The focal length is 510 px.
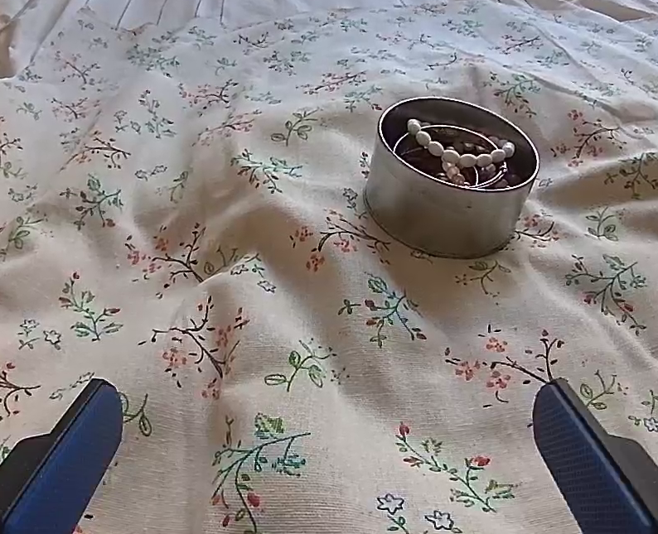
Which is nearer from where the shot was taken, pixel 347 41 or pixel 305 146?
pixel 305 146

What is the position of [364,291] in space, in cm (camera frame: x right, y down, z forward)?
(1.7, 1.1, 24.3)

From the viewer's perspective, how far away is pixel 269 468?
0.548ft

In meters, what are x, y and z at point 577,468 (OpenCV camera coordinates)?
(0.049, 0.040, 0.087)

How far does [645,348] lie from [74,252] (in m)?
0.325

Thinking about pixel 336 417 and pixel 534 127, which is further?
pixel 534 127

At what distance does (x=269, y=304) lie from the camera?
0.792ft

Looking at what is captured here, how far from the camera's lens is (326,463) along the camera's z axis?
171mm

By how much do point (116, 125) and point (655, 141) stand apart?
1.319 feet

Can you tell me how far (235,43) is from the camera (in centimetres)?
49.4

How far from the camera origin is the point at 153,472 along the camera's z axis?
7.38 inches

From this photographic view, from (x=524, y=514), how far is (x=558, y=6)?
0.646m

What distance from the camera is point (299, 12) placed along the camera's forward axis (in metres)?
0.586

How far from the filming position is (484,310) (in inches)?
9.74

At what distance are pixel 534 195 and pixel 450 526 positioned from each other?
0.767ft

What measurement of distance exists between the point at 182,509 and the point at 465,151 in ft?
0.834

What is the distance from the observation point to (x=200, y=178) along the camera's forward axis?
0.322 m

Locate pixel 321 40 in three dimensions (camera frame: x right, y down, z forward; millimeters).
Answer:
(-7, -231, 486)

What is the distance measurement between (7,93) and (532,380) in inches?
18.19

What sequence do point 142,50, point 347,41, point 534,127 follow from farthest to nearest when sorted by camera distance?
point 142,50 → point 347,41 → point 534,127

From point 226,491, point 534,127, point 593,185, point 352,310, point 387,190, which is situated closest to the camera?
point 226,491

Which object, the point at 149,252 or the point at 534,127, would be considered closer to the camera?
the point at 149,252

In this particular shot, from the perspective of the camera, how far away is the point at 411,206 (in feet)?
0.898
